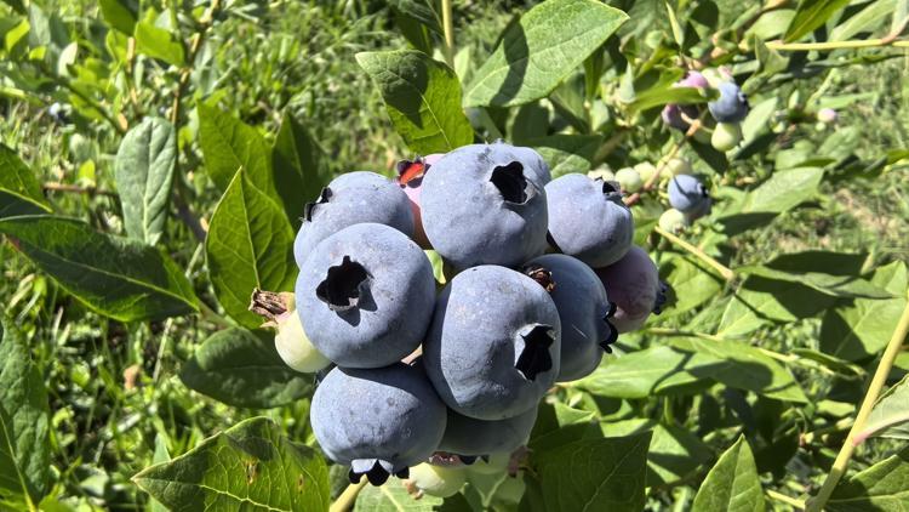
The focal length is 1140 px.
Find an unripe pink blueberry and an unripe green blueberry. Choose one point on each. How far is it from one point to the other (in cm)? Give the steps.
Unripe pink blueberry: at (633, 289), depth ≈ 14.5 cm
Unripe green blueberry: at (297, 345), depth ≈ 13.3 cm
Difference across the image ≈ 4.2 cm
Depth difference = 14.5 − 13.3 = 1.2 cm
Total distance = √(difference across the image² + depth difference²) = √(4.2² + 1.2²) = 4.4 cm
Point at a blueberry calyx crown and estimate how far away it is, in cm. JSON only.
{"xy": [373, 471], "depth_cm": 12.6}
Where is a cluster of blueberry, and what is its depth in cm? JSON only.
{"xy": [476, 320], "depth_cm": 11.9}
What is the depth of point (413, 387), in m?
0.124
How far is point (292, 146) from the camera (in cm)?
17.6
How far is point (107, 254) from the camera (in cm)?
16.6
